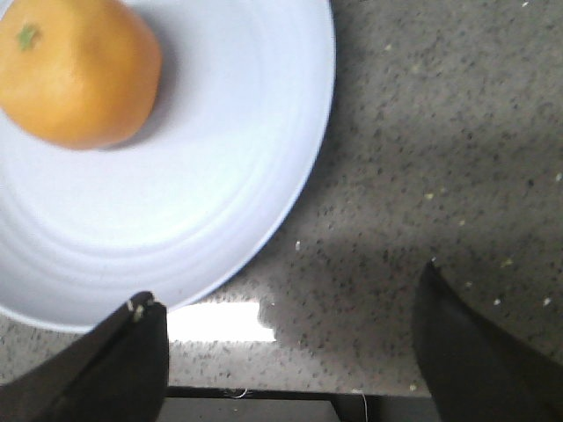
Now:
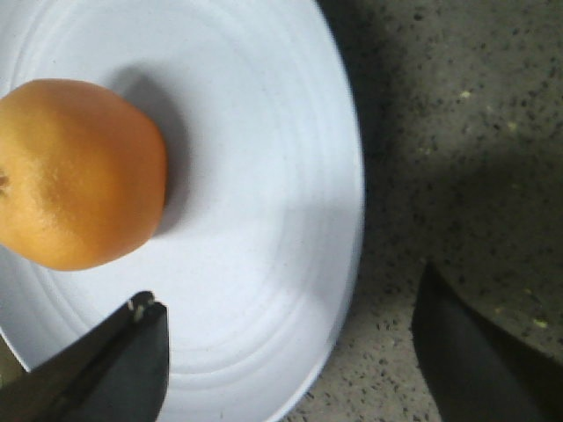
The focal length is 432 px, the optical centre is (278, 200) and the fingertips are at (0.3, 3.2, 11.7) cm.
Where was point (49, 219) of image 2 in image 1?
[79, 68]
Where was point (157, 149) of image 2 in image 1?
[156, 59]
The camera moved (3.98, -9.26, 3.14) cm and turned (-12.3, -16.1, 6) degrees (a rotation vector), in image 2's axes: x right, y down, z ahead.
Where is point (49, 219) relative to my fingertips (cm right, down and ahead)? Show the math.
Same point in image 1: (79, 68)
Lens distortion: small
Without the rotation = (79, 68) rotated by (12.3, 16.1, -6) degrees = (185, -9)
Shift in y = -9 - 219 = -228 px
Pixels from centre = -9 - 200 = -209 px
Depth = (focal length * move down - pixels from centre * move ahead) / shift = (432 * (-9.26) - (-209) * 3.14) / (-228) = (-4000.32 - (-656.26)) / (-228) = -3344.06 / (-228) = 14.7 cm
Right of the camera = (x - centre x) * depth / focal length = (49 - 278) * 14.7 / 432 = -7.8 cm
Down from the camera = (y - centre y) * depth / focal length = (219 - 200) * 14.7 / 432 = 0.6 cm
From the fingertips = (right, down, depth) - fingertips = (-7.8, 0.6, 14.7) - (0.3, 3.2, 11.7) = (-8.1, -2.6, 3.0) cm
Between the fingers? no
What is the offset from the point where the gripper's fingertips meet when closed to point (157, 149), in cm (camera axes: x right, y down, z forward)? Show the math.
Same point in image 1: (156, 59)
Lens distortion: small
Without the rotation = (156, 59) rotated by (12.3, 16.1, -6) degrees = (256, -36)
Shift in y = -36 - 149 = -185 px
Pixels from centre = -36 - 200 = -236 px
Depth = (focal length * move down - pixels from centre * move ahead) / shift = (432 * (-9.26) - (-236) * 3.14) / (-185) = (-4000.32 - (-741.04)) / (-185) = -3259.28 / (-185) = 17.6 cm
Right of the camera = (x - centre x) * depth / focal length = (157 - 278) * 17.6 / 432 = -4.9 cm
Down from the camera = (y - centre y) * depth / focal length = (149 - 200) * 17.6 / 432 = -2.1 cm
From the fingertips = (right, down, depth) - fingertips = (-4.9, -2.1, 17.6) - (0.3, 3.2, 11.7) = (-5.2, -5.3, 5.9) cm
Between the fingers? no
